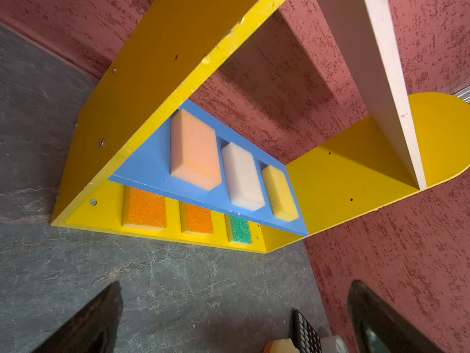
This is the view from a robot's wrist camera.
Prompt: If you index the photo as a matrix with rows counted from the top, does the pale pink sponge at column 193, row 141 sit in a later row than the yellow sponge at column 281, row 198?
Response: no

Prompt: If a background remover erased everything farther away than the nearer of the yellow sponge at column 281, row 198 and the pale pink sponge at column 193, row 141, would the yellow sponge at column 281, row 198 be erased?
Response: yes

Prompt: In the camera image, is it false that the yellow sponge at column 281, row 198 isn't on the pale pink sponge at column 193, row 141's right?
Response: yes

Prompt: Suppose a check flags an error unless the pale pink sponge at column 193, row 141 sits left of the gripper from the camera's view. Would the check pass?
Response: yes

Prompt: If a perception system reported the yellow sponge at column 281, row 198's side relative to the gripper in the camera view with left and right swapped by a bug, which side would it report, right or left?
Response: left

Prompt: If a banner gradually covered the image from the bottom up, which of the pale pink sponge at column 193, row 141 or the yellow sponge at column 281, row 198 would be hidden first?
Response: the yellow sponge

